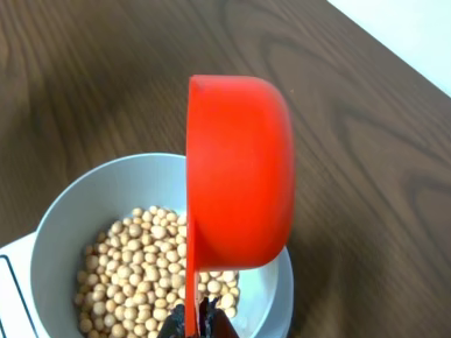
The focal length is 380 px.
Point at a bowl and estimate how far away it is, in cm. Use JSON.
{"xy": [140, 180], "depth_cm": 22.0}
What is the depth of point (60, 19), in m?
0.40
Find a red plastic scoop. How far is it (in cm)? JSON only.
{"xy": [239, 132], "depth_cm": 9.7}
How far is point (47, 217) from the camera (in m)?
0.19
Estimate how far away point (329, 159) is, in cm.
31.7
